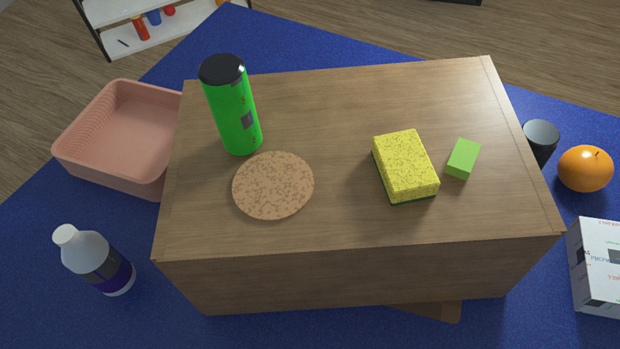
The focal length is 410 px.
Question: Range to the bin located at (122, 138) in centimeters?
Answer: 87.1 cm

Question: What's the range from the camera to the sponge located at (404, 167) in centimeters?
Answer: 48.9 cm

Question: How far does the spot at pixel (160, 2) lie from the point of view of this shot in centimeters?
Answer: 196.8 cm

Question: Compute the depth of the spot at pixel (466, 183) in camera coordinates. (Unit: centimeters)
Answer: 50.7 cm

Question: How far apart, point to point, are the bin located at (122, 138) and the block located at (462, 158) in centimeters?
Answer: 68.7 cm

